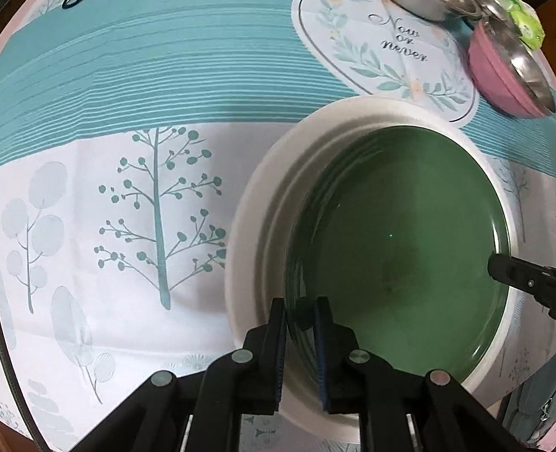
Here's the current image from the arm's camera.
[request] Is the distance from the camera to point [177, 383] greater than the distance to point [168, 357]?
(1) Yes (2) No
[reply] (2) No
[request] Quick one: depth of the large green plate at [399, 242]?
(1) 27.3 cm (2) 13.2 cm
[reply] (2) 13.2 cm
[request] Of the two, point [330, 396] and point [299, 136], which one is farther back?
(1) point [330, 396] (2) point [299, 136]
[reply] (2) point [299, 136]
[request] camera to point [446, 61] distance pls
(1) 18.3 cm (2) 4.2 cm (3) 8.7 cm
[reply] (1) 18.3 cm
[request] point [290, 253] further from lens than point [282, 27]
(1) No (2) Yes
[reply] (1) No
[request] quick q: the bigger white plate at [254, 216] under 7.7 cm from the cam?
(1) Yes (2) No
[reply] (2) No
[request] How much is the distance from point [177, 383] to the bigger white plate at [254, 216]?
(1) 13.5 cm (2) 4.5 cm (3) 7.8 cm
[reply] (3) 7.8 cm
